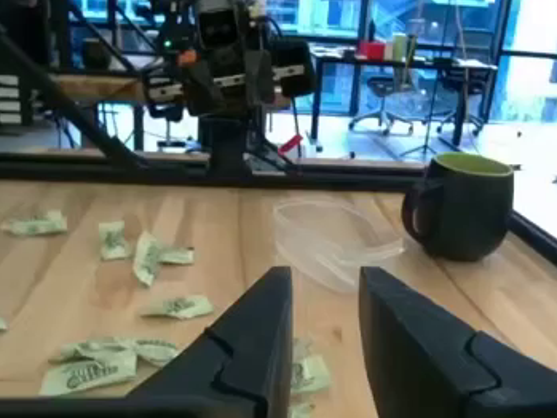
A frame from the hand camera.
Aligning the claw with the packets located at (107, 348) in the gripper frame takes 0.14 meters left and 0.17 meters down.
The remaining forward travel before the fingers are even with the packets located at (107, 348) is 0.21 meters.
